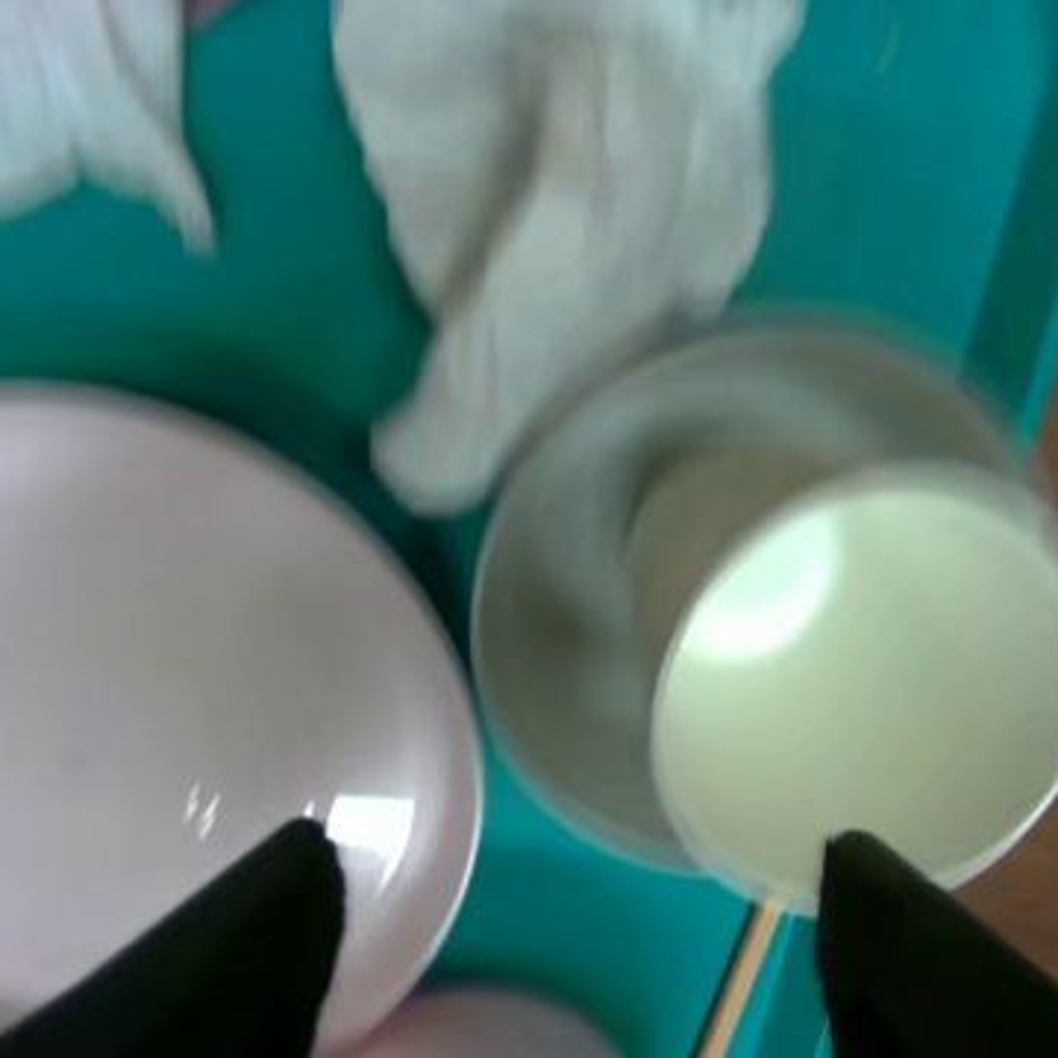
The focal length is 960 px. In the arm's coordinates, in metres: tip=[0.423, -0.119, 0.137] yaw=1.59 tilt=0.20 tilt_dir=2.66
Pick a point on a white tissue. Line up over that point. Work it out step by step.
White tissue: pixel (562, 116)
Where the gripper would land: (524, 543)
Error right in the picture ~ 0.006 m
Error up in the picture ~ 0.083 m
Picture right, in the arm's axes = (cos(yaw), sin(yaw)) = (cos(1.59), sin(1.59)) = (-0.019, 1.000)
Picture up, in the arm's axes = (-sin(yaw), cos(yaw)) = (-1.000, -0.019)
Move = error right * picture right + error up * picture up = 0.006 * (-0.019, 1.000) + 0.083 * (-1.000, -0.019) = (-0.083, 0.004) m
Target = tip + move = (0.423, -0.119) + (-0.083, 0.004) = (0.340, -0.115) m
Distance to move = sqrt((-0.083)**2 + 0.004**2) = 0.083 m
Lined up before moving (within 0.02 m)? 0.083 >= 0.02, so no
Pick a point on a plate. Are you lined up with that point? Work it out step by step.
Plate: pixel (39, 650)
Where the gripper would land: (524, 543)
Error right in the picture ~ -0.115 m
Error up in the picture ~ -0.032 m
Picture right, in the arm's axes = (cos(yaw), sin(yaw)) = (cos(1.59), sin(1.59)) = (-0.019, 1.000)
Picture up, in the arm's axes = (-sin(yaw), cos(yaw)) = (-1.000, -0.019)
Move = error right * picture right + error up * picture up = -0.115 * (-0.019, 1.000) + (-0.032) * (-1.000, -0.019) = (0.034, -0.114) m
Target = tip + move = (0.423, -0.119) + (0.034, -0.114) = (0.457, -0.233) m
Distance to move = sqrt(0.034**2 + (-0.114)**2) = 0.119 m
Lined up (within 0.02 m)? 0.119 >= 0.02, so no
